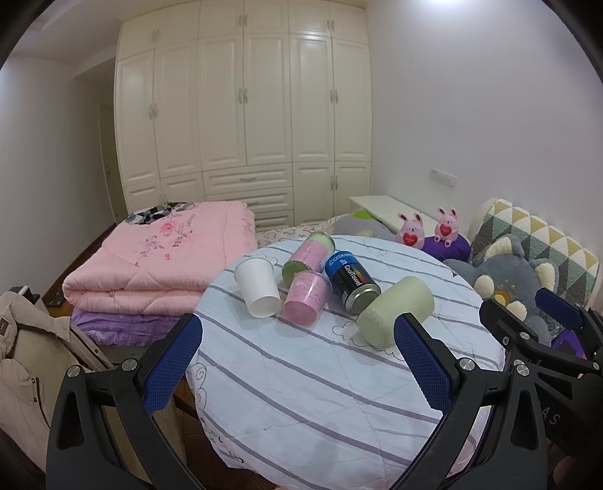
Would pushing the white paper cup at [254, 274] away from the CoolTowel can at [357, 290] send it rightward in this image?
Answer: no
Which piece, right or left, would the CoolTowel can at [357, 290] land in if the picture were sliced top to bottom at a point between the CoolTowel can at [357, 290] and the white paper cup at [254, 274]?
Answer: right
